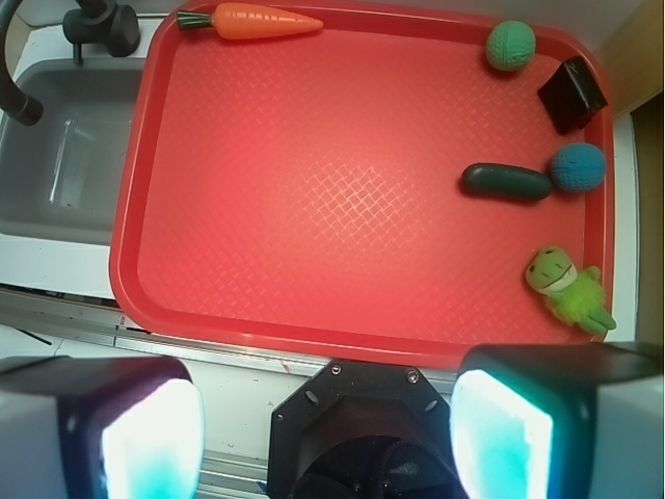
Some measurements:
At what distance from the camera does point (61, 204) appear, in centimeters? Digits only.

31.0

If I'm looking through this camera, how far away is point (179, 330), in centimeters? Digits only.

27.8

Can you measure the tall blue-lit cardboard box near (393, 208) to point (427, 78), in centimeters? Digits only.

not in view

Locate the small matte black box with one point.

(573, 96)

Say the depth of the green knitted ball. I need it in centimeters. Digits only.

26.6

